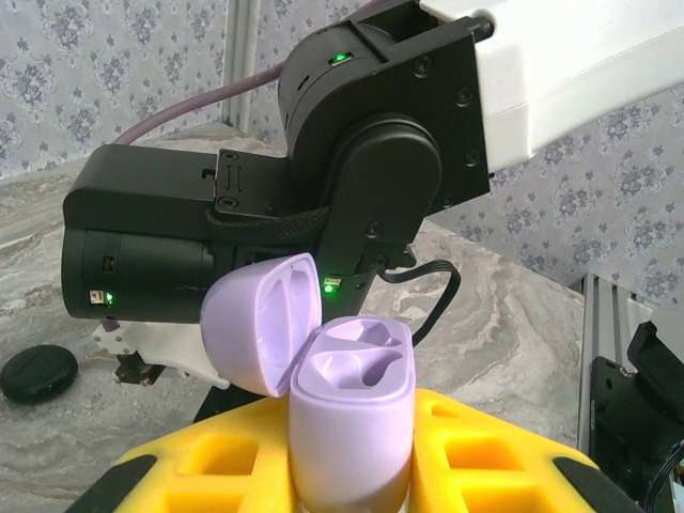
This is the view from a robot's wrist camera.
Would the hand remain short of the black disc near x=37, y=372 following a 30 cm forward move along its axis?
no
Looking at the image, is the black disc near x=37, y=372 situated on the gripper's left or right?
left
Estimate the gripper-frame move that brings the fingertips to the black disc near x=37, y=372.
24.0 cm to the left, 14.4 cm down and 17.6 cm forward
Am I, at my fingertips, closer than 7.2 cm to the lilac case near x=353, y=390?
yes
